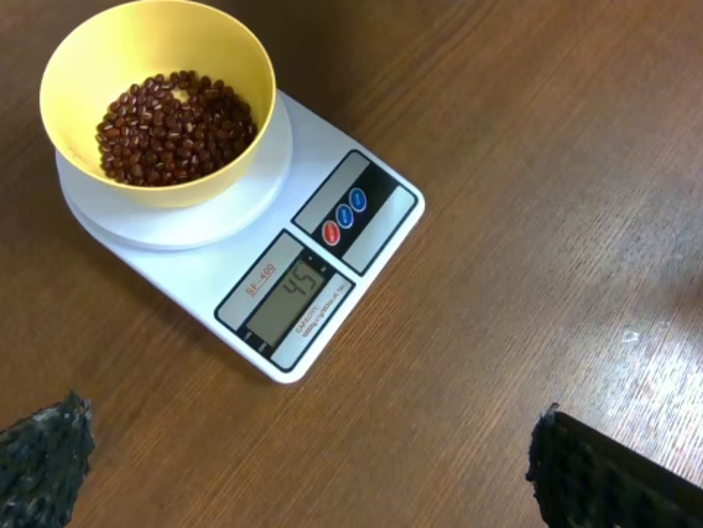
Query: what is distance of the display at pixel x=296, y=285 to the camera
I need it in cm. Return JSON.
Result: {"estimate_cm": 28.3}
Query: How far away from the viewer does the spot at x=472, y=351 sit (cm)? Return JSON.
Result: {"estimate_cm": 30.4}
Query: how far is the display at pixel x=296, y=285 from the spot at x=460, y=113 in real life
I need it in cm. Return JSON.
Result: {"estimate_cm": 18.7}
Query: Say the depth of the spot at x=586, y=323. I need it in cm. Return JSON.
Result: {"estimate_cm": 32.0}
Query: Estimate how far from the lens the spot at x=259, y=424 is. I need it in cm. Return JSON.
Result: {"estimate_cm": 27.2}
